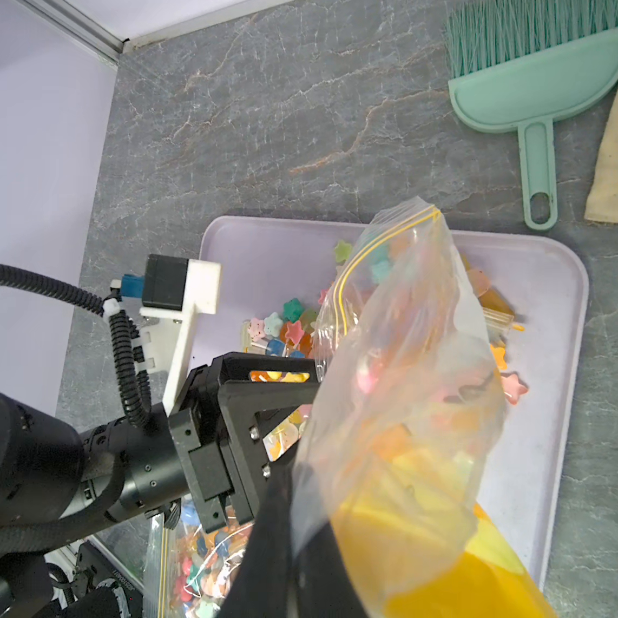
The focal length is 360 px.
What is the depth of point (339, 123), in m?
0.383
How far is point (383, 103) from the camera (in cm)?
35.9
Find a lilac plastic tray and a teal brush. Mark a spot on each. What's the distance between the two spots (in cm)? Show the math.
Lilac plastic tray: pixel (275, 256), depth ~ 39.6 cm
Teal brush: pixel (538, 44), depth ~ 29.0 cm
Gap across the image ~ 26.0 cm
Depth gap = 39.6 - 29.0 = 10.6 cm
Distance = sqrt(gap across the image**2 + depth gap**2) = sqrt(26.0**2 + 10.6**2) = 28.1 cm
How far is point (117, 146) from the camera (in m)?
0.594
